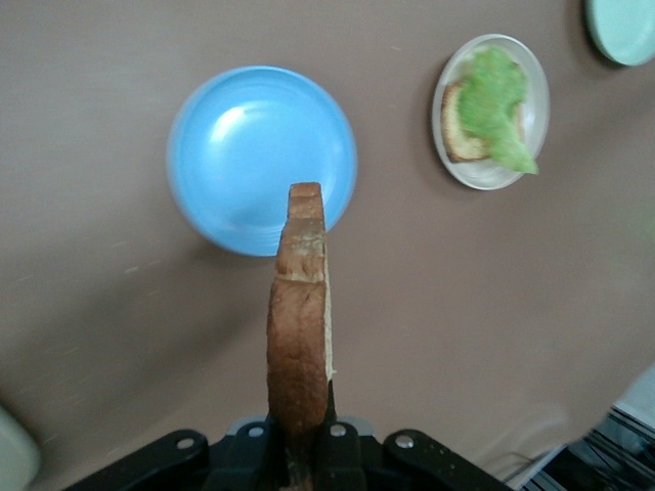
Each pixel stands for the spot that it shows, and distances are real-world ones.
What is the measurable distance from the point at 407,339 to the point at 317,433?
490mm

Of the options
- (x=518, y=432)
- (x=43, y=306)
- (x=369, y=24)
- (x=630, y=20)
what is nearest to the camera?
(x=43, y=306)

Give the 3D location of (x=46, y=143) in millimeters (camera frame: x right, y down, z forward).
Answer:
(-264, -99, 364)

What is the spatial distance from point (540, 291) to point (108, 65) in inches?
27.43

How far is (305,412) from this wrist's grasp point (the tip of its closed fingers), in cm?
4.8

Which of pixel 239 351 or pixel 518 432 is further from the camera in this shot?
pixel 518 432

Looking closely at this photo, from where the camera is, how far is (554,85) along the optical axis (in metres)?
0.595

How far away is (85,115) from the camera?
1.218 feet

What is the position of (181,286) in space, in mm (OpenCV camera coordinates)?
(-167, 41, 441)

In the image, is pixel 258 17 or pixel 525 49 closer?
pixel 258 17

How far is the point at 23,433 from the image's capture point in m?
0.393

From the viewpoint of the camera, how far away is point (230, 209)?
0.435 m

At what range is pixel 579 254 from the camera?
0.703 metres

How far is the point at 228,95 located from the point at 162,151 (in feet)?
0.293

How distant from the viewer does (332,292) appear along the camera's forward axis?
51.9cm

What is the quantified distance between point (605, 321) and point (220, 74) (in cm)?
82.2

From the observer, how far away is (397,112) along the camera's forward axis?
502 millimetres

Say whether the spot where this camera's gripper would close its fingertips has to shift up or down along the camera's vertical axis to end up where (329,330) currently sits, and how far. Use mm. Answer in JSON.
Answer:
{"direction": "up", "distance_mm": 27}

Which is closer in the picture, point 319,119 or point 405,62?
point 319,119

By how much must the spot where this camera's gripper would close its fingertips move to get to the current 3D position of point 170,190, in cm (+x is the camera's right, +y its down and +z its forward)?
(-15.8, -12.5, 25.1)

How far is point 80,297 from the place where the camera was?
402mm

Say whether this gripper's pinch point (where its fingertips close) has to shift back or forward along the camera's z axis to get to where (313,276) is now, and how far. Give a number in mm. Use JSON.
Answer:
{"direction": "back", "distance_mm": 36}

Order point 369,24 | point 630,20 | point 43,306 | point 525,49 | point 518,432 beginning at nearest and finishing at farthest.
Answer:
1. point 43,306
2. point 369,24
3. point 525,49
4. point 630,20
5. point 518,432

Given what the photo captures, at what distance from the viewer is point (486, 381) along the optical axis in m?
0.677

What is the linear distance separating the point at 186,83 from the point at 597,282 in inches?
30.24

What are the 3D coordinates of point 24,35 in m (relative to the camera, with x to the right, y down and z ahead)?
(-0.266, -0.186, 0.342)

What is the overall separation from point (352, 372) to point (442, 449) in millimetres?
471
